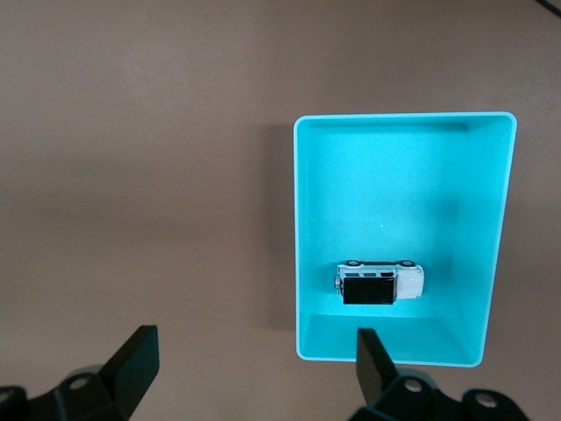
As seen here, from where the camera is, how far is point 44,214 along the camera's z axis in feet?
1.807

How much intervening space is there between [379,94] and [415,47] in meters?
0.073

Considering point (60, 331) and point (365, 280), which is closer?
point (365, 280)

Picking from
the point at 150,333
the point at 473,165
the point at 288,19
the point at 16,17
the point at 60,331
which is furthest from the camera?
the point at 60,331

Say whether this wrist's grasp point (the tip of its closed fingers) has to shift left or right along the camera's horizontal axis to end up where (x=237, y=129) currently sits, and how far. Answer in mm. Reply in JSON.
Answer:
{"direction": "left", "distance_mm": 54}

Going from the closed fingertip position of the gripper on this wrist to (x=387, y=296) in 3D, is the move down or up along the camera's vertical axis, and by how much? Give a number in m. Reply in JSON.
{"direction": "down", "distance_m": 0.055}

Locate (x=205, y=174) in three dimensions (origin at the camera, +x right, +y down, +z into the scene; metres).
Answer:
(-0.116, -0.057, 0.511)

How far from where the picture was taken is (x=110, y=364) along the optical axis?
117mm

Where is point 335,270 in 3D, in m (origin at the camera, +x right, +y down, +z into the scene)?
(0.081, 0.090, 0.522)

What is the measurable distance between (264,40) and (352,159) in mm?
203

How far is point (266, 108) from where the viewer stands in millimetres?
481

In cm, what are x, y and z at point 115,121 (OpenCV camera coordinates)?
(-25.1, -13.6, 50.6)

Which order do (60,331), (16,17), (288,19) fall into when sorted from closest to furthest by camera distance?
(288,19)
(16,17)
(60,331)

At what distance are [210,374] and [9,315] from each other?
37.8cm

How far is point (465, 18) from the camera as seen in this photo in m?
0.431

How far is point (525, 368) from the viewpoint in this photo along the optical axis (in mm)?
528

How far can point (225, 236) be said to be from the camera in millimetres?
529

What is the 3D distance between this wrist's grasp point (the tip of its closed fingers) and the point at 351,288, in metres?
0.317

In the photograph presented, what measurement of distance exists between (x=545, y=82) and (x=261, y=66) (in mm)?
375

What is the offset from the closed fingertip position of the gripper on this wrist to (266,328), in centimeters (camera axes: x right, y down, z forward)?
(-1.5, 13.1, 39.2)

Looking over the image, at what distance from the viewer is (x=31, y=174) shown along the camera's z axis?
53.7 centimetres

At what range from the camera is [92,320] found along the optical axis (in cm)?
58.7

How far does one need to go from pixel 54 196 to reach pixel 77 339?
260mm

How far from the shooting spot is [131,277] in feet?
1.839

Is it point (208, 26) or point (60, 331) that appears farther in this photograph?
point (60, 331)

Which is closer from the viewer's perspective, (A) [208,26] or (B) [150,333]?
(B) [150,333]

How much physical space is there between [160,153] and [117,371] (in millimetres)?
440
